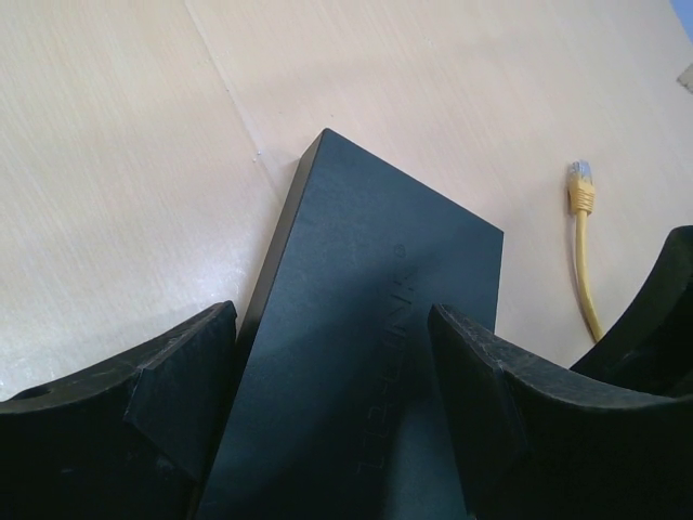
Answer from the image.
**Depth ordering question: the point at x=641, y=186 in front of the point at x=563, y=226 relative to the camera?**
No.

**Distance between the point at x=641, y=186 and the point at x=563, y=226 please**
approx 129 mm

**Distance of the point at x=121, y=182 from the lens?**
Roughly 148 mm from the viewpoint.

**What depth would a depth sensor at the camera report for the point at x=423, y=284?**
163 mm, roughly.

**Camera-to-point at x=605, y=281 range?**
The camera is 279 mm from the point at x=605, y=281.

